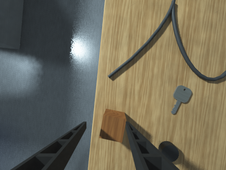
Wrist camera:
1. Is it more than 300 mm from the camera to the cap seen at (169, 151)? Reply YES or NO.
NO
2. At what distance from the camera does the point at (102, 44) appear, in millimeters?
Approx. 166 mm
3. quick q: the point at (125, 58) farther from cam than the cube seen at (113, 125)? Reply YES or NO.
YES
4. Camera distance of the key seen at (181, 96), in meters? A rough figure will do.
Approx. 0.16 m
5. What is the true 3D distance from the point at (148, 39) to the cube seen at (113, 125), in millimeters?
Approx. 156 mm
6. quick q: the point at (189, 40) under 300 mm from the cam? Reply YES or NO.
YES
